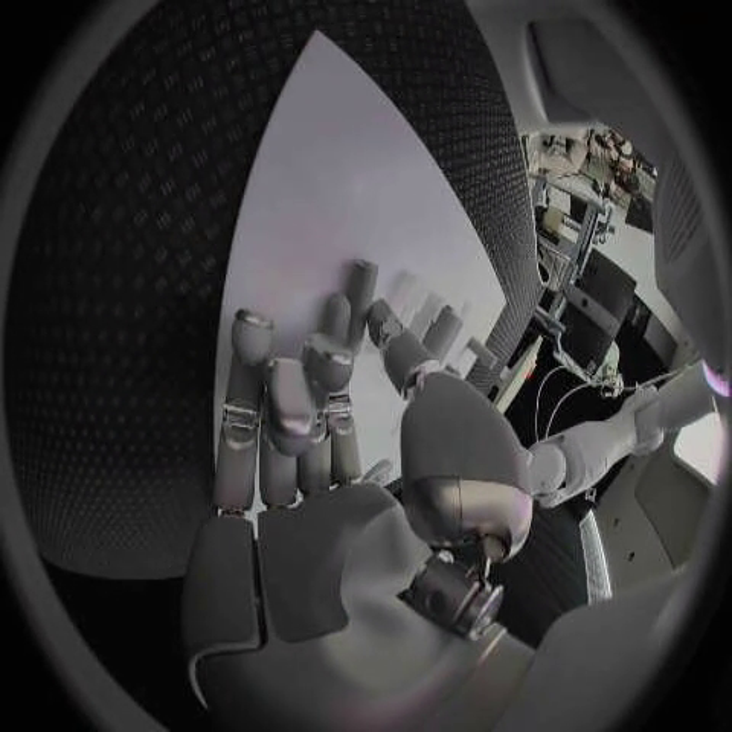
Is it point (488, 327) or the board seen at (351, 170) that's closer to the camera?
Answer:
The board seen at (351, 170).
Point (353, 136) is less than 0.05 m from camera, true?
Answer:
No.
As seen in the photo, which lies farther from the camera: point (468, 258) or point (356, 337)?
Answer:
Point (468, 258).
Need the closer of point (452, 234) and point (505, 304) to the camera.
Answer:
Point (452, 234).
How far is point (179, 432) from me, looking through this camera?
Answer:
Approx. 0.108 m.
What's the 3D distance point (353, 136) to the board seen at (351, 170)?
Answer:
Approx. 0.015 m.
